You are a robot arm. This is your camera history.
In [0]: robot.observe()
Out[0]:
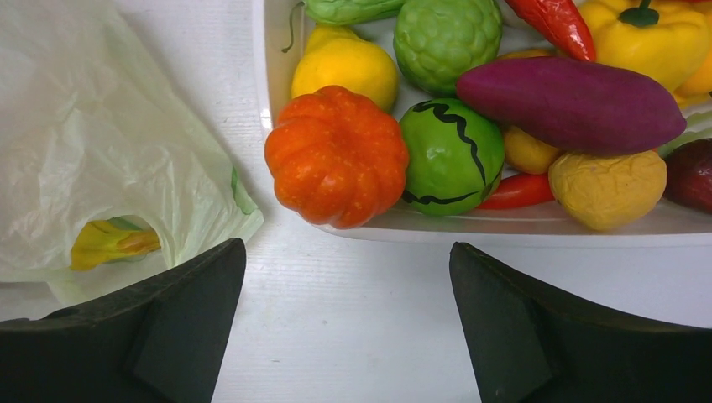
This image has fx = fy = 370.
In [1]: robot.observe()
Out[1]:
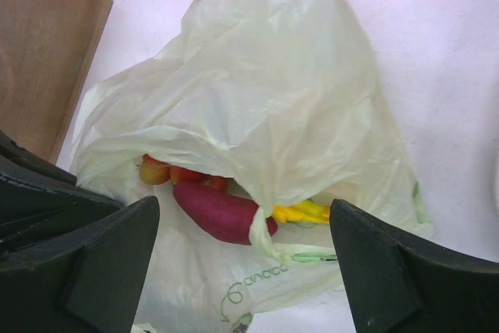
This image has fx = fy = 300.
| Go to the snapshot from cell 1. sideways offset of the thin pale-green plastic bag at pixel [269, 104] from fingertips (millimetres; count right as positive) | +17 |
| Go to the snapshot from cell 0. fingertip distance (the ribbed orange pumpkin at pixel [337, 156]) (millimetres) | 54 |
